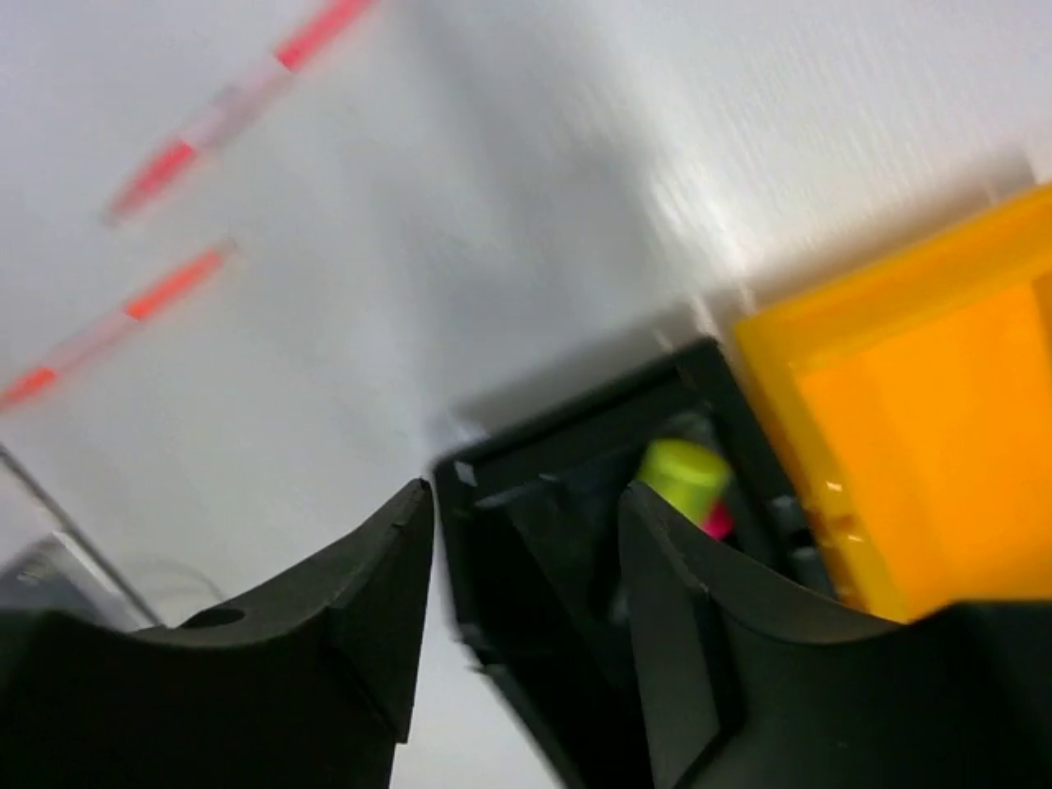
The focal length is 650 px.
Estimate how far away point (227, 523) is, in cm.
30.1
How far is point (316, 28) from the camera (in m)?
0.230
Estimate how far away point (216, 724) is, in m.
0.052
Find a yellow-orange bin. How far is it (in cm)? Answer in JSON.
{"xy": [899, 385], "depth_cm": 25.4}
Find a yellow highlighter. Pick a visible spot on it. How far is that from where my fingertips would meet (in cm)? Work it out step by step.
Where the fingertips would meet: pixel (525, 497), depth ≈ 14.9 cm
Yellow highlighter: pixel (687, 475), depth ≈ 23.5 cm
Ahead = object depth − fingertip depth = 23.5 − 14.9 = 8.6 cm
Right of the fingertips ≈ 5.7 cm
Down from the fingertips ≈ 0.5 cm
Total distance = √(ahead² + right² + down²) = √(8.6² + 5.7² + 0.5²) = 10.3 cm
